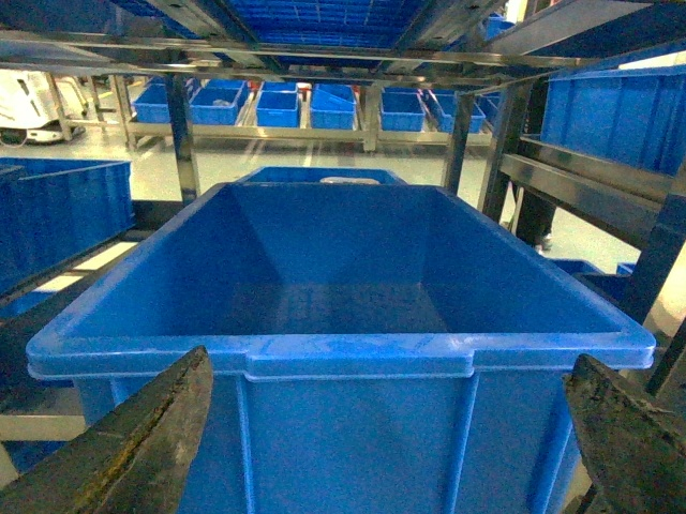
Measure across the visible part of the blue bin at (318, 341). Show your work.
Physical size ≈ 35.2 cm
Opposite edges: (29, 341), (654, 341)
Apparent size = 654 − 29 = 625 px
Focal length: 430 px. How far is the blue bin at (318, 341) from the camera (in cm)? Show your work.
Depth = focal length × physical size / apparent size = 430 × 35.2 / 625 = 24.2 cm
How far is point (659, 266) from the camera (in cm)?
38.0
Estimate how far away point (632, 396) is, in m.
0.082
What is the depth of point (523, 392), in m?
0.251
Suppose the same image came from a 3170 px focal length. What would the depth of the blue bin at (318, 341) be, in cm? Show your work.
Depth = focal length × physical size / apparent size = 3170 × 35.2 / 625 = 178.5 cm
